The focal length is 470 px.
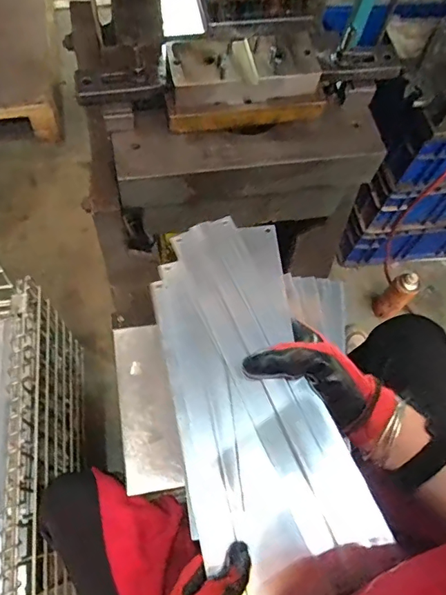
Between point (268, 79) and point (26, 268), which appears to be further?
point (26, 268)

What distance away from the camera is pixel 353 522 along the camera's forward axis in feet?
1.18

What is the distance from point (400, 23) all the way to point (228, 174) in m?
0.73

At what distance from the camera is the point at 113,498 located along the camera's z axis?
1.869 ft

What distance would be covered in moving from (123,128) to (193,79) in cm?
10.8

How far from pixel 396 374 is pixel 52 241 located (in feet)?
3.51

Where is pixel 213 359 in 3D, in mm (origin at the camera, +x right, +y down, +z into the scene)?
(-9, 56, 413)

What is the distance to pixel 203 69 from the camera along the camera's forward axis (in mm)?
603

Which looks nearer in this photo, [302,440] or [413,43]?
[302,440]

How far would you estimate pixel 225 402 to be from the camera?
40.0 centimetres

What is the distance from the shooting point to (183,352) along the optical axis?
421 millimetres

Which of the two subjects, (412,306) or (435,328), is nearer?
(435,328)

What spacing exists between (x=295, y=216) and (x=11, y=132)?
106.1 centimetres

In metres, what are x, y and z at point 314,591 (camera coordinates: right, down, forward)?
(0.069, 0.222, 0.344)

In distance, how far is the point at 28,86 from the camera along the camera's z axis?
1369 mm

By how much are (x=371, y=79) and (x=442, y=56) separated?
0.43 metres

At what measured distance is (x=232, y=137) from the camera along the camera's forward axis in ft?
2.10

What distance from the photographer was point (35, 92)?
1.38 m

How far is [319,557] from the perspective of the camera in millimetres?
350

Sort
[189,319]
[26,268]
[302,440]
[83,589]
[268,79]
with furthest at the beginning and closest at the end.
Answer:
1. [26,268]
2. [268,79]
3. [83,589]
4. [189,319]
5. [302,440]

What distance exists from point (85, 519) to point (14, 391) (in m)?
0.21

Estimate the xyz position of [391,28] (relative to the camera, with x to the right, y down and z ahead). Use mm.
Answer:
(359, -575, 1065)

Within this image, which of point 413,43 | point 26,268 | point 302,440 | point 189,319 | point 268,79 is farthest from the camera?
point 26,268
